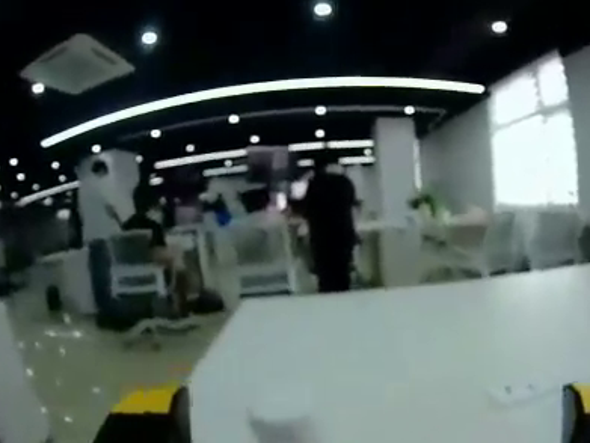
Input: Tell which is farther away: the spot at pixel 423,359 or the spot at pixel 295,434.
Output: the spot at pixel 423,359
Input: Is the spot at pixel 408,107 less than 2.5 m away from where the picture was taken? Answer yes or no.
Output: no
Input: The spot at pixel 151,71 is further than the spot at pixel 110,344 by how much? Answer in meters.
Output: 0.58 m
